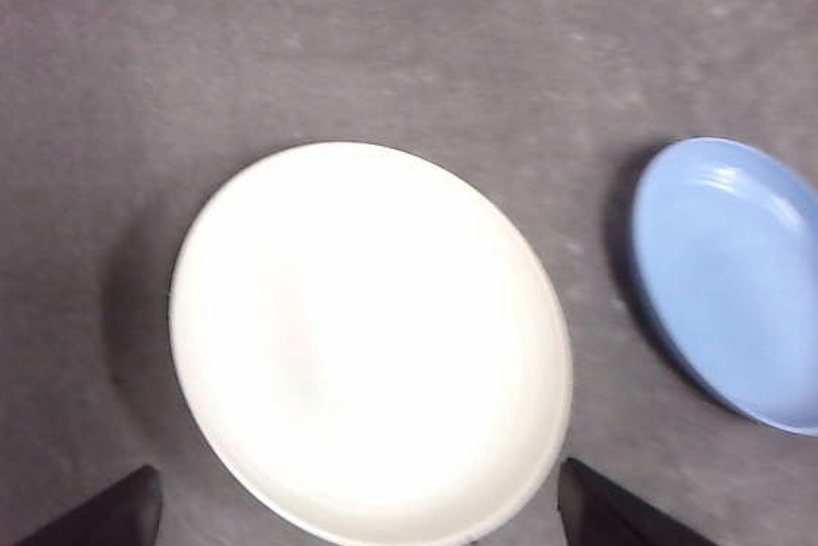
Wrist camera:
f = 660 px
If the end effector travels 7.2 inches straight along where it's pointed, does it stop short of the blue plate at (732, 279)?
Yes
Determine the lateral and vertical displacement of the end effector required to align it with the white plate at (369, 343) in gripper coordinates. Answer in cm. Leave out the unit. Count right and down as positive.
0.3, 6.1
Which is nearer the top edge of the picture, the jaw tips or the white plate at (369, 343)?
The white plate at (369, 343)
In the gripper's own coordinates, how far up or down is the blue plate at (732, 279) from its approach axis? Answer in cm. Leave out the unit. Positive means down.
5.9
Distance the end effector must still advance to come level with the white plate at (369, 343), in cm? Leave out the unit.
21.5
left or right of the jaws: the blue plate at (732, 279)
right
